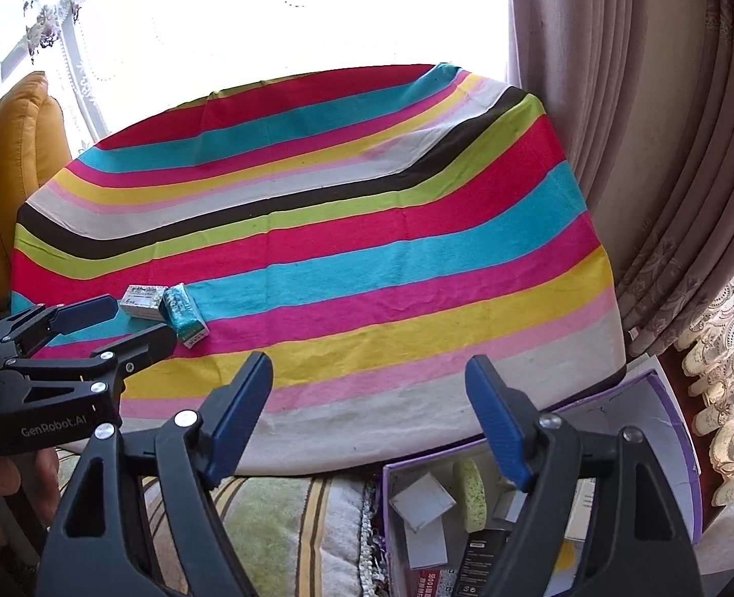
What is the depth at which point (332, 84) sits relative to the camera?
500mm

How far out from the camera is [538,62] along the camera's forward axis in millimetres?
286

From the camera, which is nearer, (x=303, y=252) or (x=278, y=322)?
(x=278, y=322)

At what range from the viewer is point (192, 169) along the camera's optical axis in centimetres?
51.8

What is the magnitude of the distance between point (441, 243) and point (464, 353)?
0.14 meters

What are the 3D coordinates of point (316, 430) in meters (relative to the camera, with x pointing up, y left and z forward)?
(-0.109, 0.041, 0.239)

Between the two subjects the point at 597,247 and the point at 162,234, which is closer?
the point at 597,247

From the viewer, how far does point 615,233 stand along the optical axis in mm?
662

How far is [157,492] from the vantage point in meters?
0.17

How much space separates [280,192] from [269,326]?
246mm

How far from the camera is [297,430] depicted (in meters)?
0.24

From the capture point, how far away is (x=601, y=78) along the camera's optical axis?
0.932ft

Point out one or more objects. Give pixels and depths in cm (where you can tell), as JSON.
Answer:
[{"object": "black box", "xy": [482, 562]}, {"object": "striped rug", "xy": [284, 531], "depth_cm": 15.7}, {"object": "yellow chair", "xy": [19, 139]}, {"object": "yellow-green sponge", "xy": [472, 488], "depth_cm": 22.2}, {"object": "white carton", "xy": [144, 302], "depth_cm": 30.0}, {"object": "teal packet", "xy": [182, 315], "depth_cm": 28.3}]

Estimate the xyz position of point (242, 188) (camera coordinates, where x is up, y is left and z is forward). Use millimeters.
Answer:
(182, 211, 476)

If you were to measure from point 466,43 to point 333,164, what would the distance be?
0.40m

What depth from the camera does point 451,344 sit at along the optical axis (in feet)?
0.92

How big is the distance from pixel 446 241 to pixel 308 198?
210mm

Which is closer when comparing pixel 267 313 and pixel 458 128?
pixel 267 313
